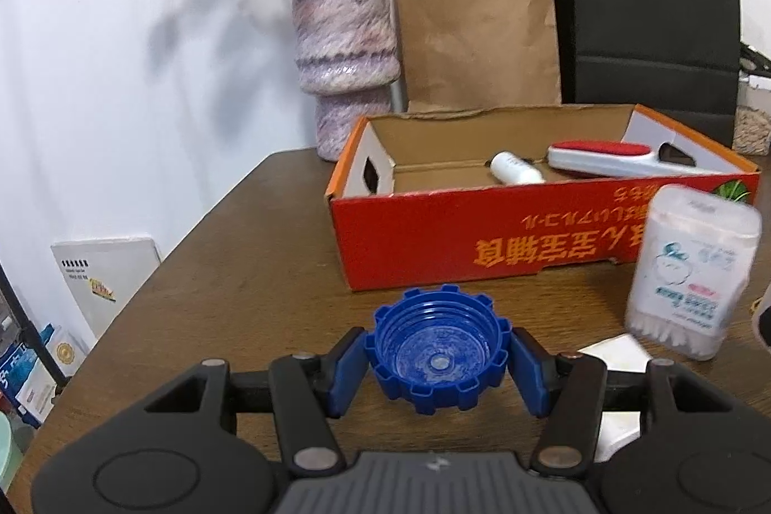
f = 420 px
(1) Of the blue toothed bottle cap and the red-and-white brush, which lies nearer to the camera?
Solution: blue toothed bottle cap
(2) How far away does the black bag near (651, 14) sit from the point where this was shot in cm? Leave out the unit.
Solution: 41.9
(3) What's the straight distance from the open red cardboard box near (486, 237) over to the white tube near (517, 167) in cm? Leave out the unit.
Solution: 14.9
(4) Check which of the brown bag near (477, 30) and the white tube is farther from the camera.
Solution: brown bag
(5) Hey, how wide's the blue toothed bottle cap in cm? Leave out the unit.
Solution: 4.9
